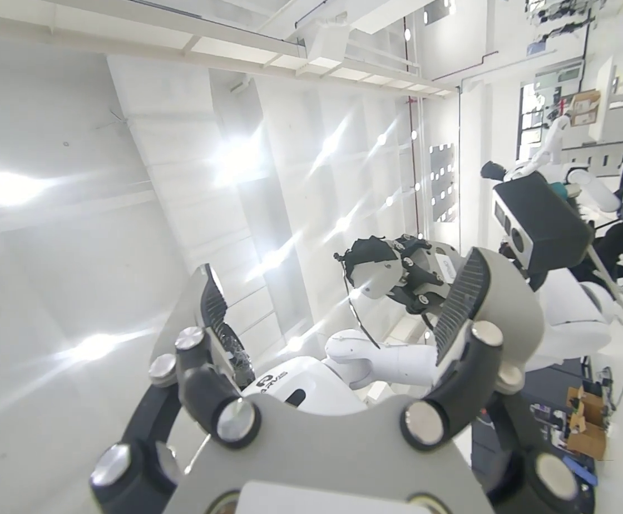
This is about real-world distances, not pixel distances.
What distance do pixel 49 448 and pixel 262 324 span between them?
3.610m

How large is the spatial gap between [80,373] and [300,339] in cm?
391.4

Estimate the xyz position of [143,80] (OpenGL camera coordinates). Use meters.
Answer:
(-2.794, 2.976, -4.324)

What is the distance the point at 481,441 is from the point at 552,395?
51.93 inches

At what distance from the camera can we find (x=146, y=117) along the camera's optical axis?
457.7cm

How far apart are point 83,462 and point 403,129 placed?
10162 mm

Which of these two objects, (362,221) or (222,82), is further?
(362,221)

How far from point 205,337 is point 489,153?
27.838ft

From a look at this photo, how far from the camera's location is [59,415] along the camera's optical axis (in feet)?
13.562

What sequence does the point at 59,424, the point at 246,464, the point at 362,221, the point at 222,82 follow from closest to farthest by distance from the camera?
the point at 246,464 < the point at 59,424 < the point at 222,82 < the point at 362,221

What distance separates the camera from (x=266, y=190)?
599.2cm

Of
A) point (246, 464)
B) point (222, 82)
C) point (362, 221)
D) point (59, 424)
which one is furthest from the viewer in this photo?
point (362, 221)

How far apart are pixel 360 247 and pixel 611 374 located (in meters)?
4.480

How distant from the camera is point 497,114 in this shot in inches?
234.75

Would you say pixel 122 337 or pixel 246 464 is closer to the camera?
pixel 246 464

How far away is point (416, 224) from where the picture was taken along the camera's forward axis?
803.2 centimetres

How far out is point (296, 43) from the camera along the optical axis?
5.029m

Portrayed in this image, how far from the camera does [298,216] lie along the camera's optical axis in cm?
602.5

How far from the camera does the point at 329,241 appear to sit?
647.8cm

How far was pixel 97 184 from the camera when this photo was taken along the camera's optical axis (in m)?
4.515

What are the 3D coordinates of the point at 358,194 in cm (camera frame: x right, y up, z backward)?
(133.6, 174.1, -676.2)

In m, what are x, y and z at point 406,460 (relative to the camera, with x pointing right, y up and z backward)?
(0.020, -0.041, -0.051)

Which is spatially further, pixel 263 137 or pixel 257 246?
pixel 257 246
